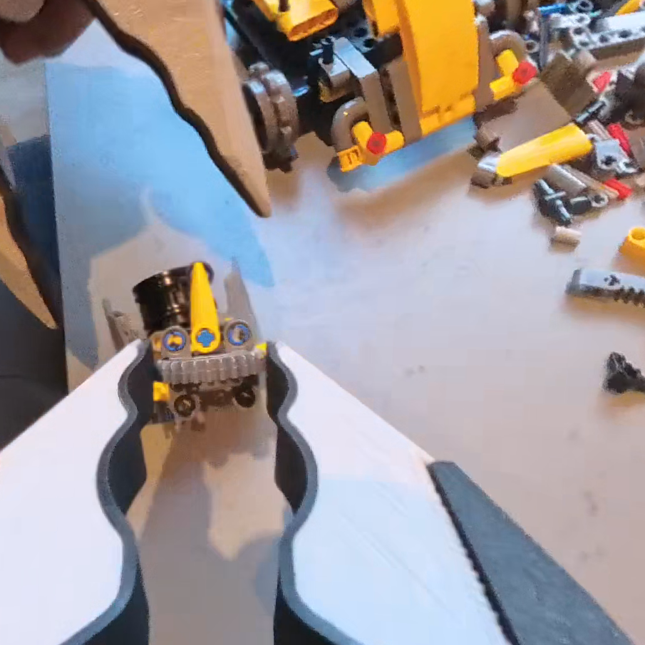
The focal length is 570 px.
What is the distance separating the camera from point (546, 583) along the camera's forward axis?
0.078 m

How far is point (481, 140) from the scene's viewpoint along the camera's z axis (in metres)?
0.272

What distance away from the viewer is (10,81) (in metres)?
1.395

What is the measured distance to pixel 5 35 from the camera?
204 millimetres

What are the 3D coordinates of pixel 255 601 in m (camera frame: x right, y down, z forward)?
(-0.023, 0.094, 0.181)

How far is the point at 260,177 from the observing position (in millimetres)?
194

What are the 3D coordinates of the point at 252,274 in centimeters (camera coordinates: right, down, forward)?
(-3.3, -1.9, 25.1)

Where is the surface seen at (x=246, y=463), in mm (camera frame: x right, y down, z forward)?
(-30, 53, 206)

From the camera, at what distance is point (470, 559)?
0.080 m

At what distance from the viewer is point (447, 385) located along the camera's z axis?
223 mm

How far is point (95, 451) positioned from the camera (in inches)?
3.53

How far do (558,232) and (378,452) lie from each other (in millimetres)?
178

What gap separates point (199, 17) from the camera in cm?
17.3
